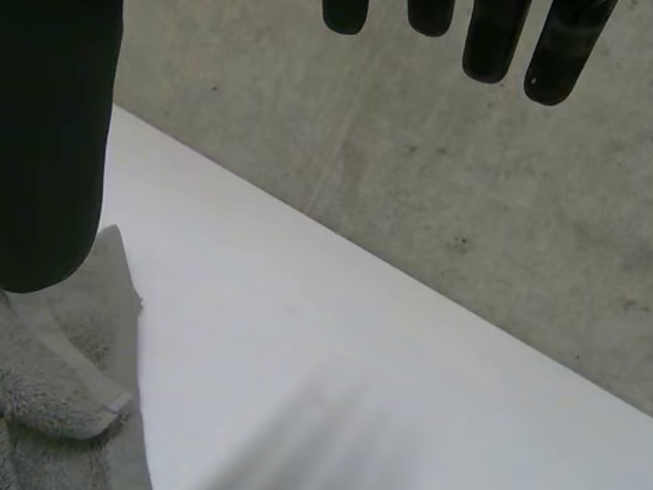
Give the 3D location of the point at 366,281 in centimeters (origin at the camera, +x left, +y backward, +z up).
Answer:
(-4.8, -65.9, -4.3)

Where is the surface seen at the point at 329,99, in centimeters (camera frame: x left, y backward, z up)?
(-0.4, -73.5, 19.8)

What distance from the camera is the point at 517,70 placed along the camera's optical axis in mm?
634

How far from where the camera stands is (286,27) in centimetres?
73.8

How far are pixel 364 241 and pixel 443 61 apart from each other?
25.7 centimetres

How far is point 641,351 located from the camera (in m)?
0.648

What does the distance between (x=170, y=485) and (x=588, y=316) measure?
0.537m

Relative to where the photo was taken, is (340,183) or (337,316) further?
(340,183)

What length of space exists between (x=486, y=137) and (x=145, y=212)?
1.342 ft

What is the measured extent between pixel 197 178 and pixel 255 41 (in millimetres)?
215

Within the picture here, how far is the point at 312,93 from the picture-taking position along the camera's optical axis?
0.743 meters

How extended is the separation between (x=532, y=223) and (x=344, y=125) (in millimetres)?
272

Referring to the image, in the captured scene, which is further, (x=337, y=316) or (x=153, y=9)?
(x=153, y=9)

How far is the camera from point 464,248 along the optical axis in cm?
70.4

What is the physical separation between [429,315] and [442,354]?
0.083 m

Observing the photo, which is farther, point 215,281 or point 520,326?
point 520,326

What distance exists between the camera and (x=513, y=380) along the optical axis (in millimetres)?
585

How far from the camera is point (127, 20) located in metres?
0.838

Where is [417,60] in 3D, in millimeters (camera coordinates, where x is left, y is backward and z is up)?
(-114, -678, 233)

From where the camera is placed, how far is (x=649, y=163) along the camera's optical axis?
0.603 meters

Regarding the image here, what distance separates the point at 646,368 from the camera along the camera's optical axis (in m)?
0.649
